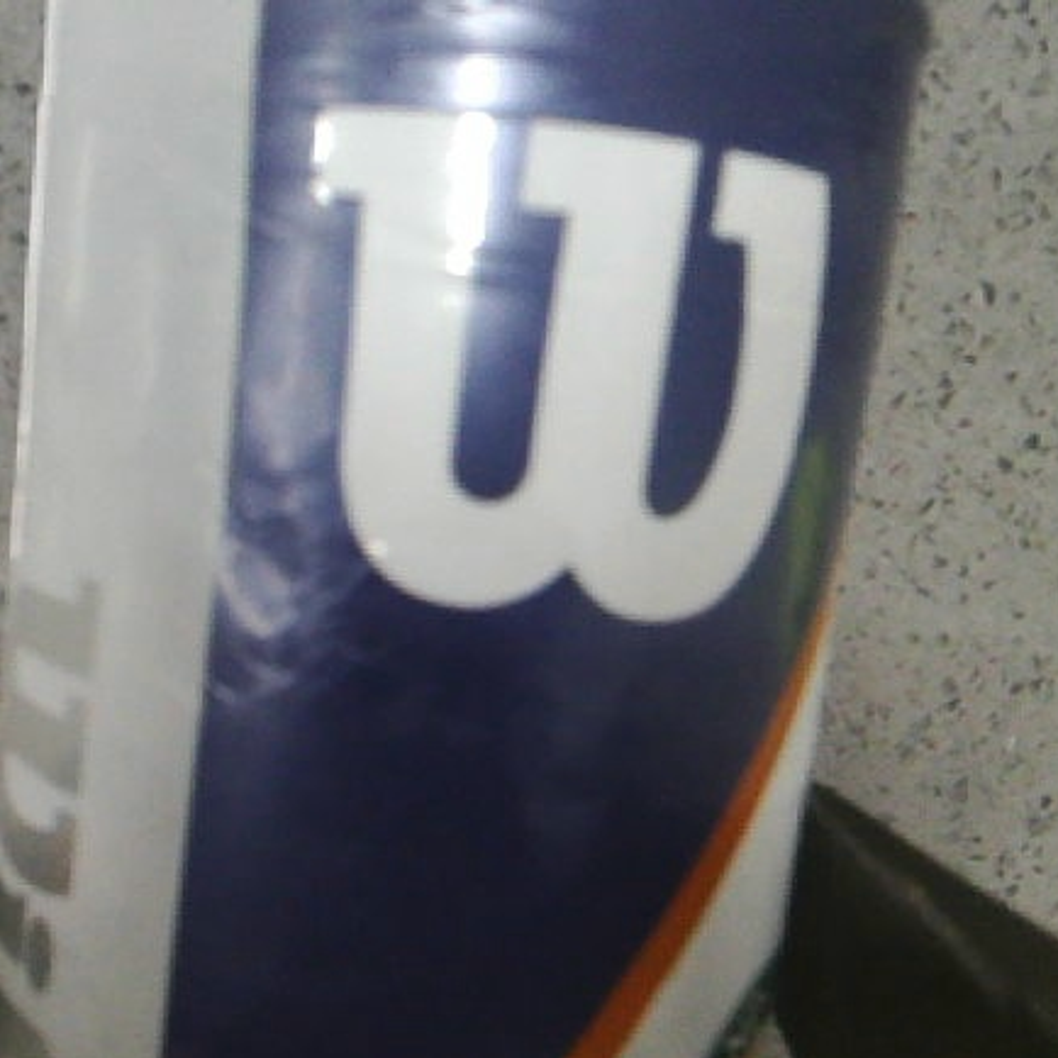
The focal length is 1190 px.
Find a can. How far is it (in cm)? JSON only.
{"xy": [449, 335], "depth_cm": 7.1}
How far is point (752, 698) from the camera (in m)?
0.08
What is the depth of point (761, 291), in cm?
7.6
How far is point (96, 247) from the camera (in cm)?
7.7
